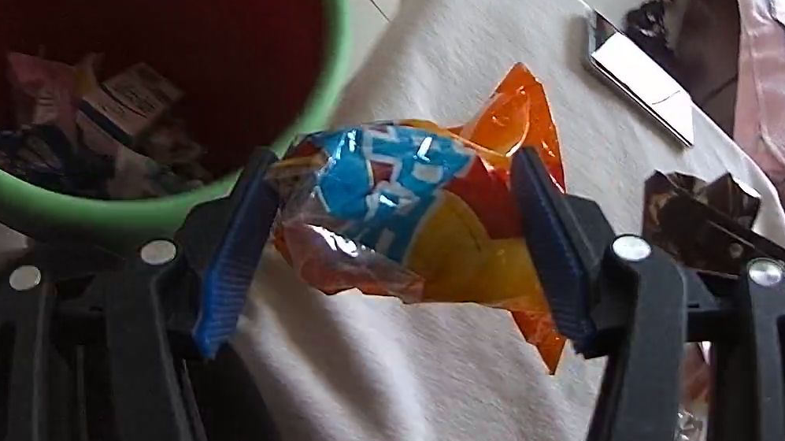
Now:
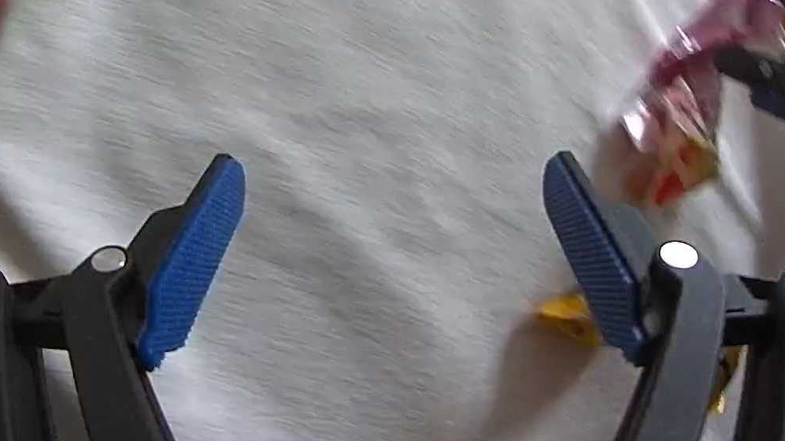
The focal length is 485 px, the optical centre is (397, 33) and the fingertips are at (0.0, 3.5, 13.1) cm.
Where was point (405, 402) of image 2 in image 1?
out of view
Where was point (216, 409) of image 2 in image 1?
out of view
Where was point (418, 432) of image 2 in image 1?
out of view
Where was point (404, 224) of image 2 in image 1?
[574, 384]
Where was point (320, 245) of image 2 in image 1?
[527, 387]
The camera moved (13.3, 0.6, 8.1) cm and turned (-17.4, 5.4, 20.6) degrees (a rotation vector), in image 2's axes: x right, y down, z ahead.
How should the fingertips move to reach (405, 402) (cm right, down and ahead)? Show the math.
In image 1: out of view, so can't triangulate
Depth ≈ 15.8 cm
Right of the camera ≈ 0.3 cm
Down from the camera ≈ 15.3 cm
From the fingertips = (right, down, depth) - fingertips = (0.3, 15.3, 15.8) - (0.0, 3.5, 13.1) = (0.3, 11.8, 2.7) cm
If I closed now, would that point be between the fingertips? no
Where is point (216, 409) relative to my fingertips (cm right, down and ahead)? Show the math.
In image 1: out of view, so can't triangulate
Depth ≈ 13.3 cm
Right of the camera ≈ -6.9 cm
Down from the camera ≈ 14.2 cm
From the fingertips = (right, down, depth) - fingertips = (-6.9, 14.2, 13.3) - (0.0, 3.5, 13.1) = (-6.9, 10.7, 0.2) cm
If I closed now, would that point be between the fingertips? no
